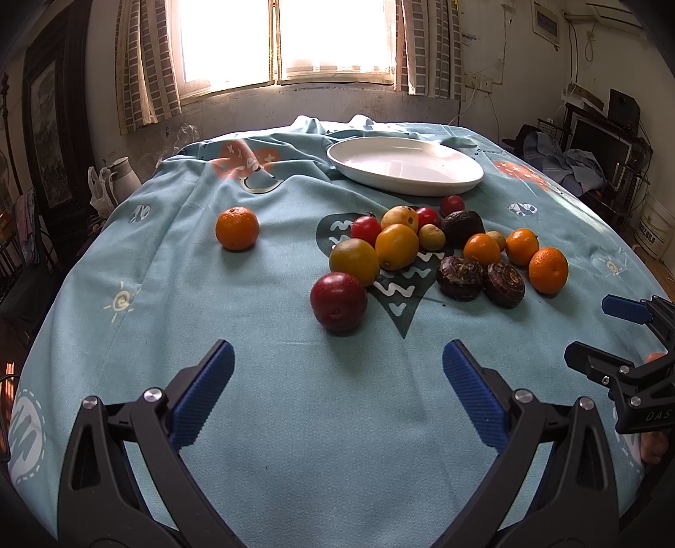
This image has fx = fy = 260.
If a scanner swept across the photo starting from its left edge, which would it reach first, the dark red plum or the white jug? the white jug
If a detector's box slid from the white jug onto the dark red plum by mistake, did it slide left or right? right
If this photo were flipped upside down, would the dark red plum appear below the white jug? no
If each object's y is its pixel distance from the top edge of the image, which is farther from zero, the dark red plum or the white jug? the dark red plum
